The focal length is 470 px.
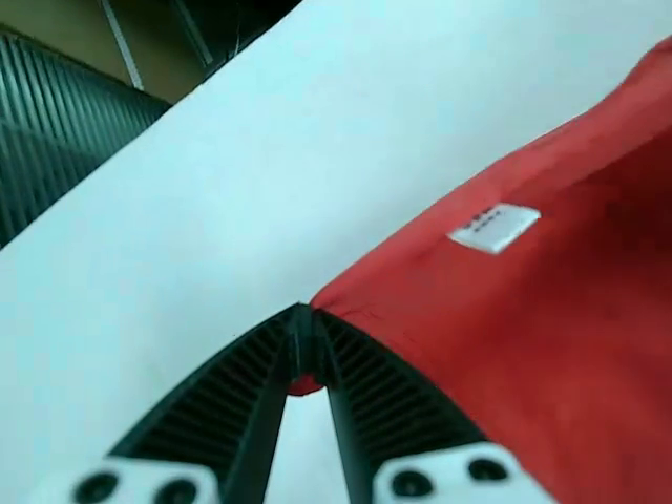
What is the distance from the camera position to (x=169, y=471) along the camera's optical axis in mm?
73

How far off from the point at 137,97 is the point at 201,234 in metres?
1.04

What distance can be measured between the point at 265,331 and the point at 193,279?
0.21 m

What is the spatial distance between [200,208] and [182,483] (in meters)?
0.27

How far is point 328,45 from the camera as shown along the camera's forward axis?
0.31m

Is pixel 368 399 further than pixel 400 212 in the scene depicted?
No

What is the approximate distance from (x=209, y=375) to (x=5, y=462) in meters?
0.37

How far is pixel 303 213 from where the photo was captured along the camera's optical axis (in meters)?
0.29

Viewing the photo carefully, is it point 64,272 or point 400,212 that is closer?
point 400,212

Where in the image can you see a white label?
(492, 228)

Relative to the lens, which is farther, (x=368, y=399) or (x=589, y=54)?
(x=589, y=54)

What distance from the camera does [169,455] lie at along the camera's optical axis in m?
0.08

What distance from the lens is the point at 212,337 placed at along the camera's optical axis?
1.002 ft

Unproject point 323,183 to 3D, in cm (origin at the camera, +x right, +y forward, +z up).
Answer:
(-0.7, 29.1, 4.3)

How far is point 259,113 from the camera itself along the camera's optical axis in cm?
32.0

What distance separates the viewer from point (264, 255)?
0.30 metres

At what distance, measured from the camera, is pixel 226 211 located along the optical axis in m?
0.32

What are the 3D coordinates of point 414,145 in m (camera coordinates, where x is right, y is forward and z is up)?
(0.045, 0.272, 0.062)
